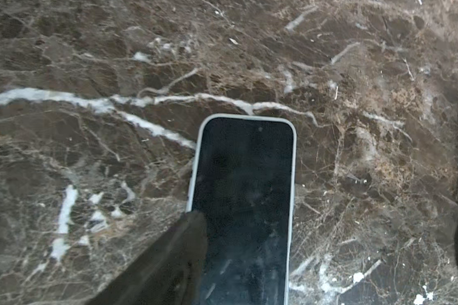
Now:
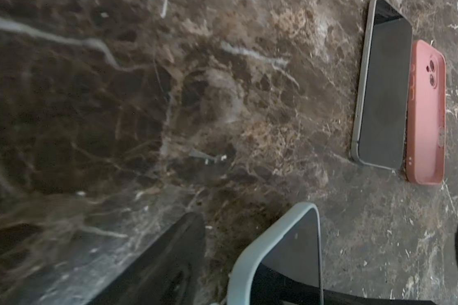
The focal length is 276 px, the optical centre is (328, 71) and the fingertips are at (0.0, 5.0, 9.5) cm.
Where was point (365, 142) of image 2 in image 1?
out of view
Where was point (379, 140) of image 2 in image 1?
out of view
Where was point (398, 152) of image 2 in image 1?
out of view
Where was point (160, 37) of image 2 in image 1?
[334, 110]
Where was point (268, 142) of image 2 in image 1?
[391, 176]
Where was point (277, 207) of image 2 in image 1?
[398, 223]
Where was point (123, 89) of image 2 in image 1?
[319, 136]
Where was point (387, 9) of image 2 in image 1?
out of view
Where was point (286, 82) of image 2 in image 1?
[402, 137]
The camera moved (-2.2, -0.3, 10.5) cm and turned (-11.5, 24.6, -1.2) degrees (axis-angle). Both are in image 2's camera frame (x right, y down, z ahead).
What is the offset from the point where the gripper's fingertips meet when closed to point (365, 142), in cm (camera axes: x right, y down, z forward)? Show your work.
In image 1: out of view, so can't triangulate
Estimated depth ≈ 23.0 cm
Right of the camera ≈ 3.1 cm
Down from the camera ≈ 5.5 cm
From the fingertips = (right, down, depth) − fingertips = (3.1, 5.5, 23.0) − (0.0, 5.0, 9.5) = (3.1, 0.5, 13.5) cm
If I closed now, would that point be between the fingertips? no
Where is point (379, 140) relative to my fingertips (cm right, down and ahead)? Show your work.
In image 1: out of view, so can't triangulate
Estimated depth ≈ 24.5 cm
Right of the camera ≈ 4.5 cm
Down from the camera ≈ 5.7 cm
From the fingertips = (right, down, depth) − fingertips = (4.5, 5.7, 24.5) − (0.0, 5.0, 9.5) = (4.5, 0.7, 15.0) cm
If I closed now, would that point be between the fingertips? no
